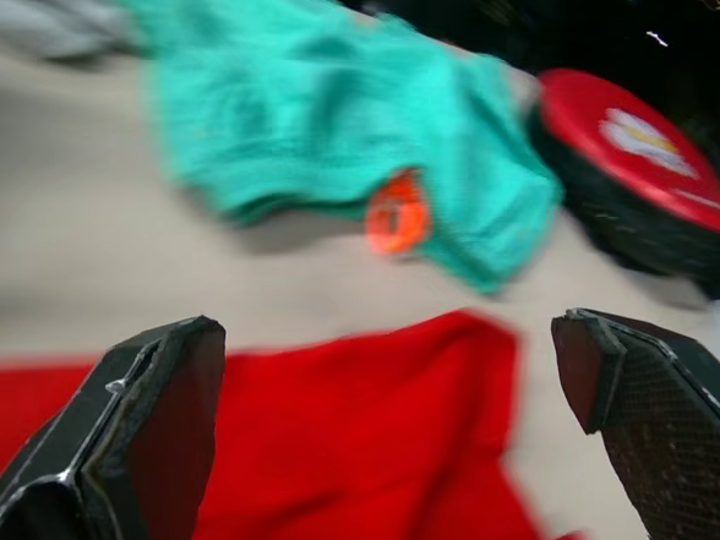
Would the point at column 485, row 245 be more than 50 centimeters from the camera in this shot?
No
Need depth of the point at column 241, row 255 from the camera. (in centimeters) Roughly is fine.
Estimated at 23 centimeters.
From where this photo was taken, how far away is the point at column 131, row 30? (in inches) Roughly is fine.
About 12 inches.
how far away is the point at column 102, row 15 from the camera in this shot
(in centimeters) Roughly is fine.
29 centimeters from the camera.
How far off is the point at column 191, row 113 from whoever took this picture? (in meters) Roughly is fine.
0.26 meters.
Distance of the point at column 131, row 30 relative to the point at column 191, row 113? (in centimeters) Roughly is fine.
Around 10 centimeters, point to point.
